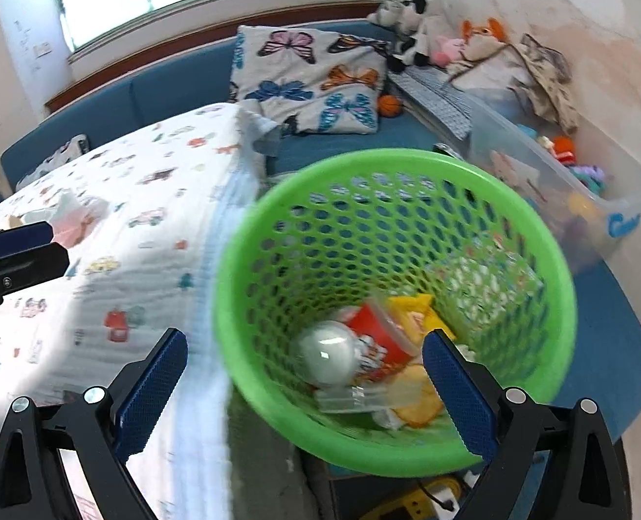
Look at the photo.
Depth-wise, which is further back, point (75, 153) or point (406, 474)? Point (75, 153)
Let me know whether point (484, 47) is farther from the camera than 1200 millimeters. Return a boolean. False
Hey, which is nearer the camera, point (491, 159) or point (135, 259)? Point (135, 259)
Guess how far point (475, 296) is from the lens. 308 millimeters
